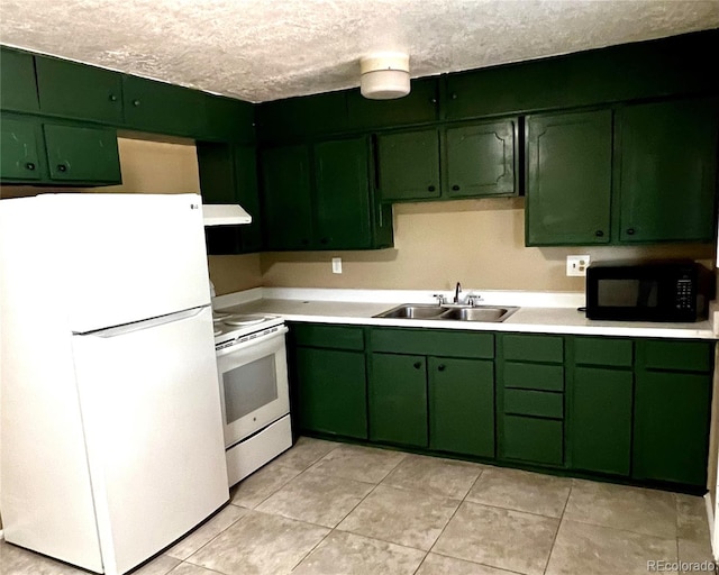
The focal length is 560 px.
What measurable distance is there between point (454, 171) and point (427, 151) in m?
0.21

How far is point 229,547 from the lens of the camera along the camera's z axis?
2.57 m

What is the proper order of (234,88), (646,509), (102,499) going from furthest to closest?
(234,88) → (646,509) → (102,499)

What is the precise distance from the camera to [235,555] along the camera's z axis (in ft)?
8.24

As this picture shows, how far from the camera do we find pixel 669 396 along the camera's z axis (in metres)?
2.73

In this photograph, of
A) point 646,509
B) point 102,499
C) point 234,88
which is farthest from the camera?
point 234,88

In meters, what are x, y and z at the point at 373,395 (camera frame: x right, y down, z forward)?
(0.09, 0.67, 3.46)

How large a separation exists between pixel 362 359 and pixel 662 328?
1.63 metres

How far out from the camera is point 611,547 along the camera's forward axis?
2426 millimetres

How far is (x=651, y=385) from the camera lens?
2.76 m

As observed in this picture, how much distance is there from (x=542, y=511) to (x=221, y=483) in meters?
1.60

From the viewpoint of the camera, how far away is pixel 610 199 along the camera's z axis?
2949mm

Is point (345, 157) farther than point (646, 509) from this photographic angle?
Yes

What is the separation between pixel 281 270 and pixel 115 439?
213 centimetres

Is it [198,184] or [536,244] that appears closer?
[536,244]

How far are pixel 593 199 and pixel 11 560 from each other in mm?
3322

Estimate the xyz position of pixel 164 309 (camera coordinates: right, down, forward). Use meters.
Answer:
(-0.86, 0.10, 2.48)

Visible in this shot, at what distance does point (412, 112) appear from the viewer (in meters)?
3.33

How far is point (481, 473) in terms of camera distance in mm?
3150

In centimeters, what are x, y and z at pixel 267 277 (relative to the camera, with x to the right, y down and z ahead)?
(-70, -7, 430)

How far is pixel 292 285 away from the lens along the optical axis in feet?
13.8

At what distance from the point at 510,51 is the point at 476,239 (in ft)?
3.77
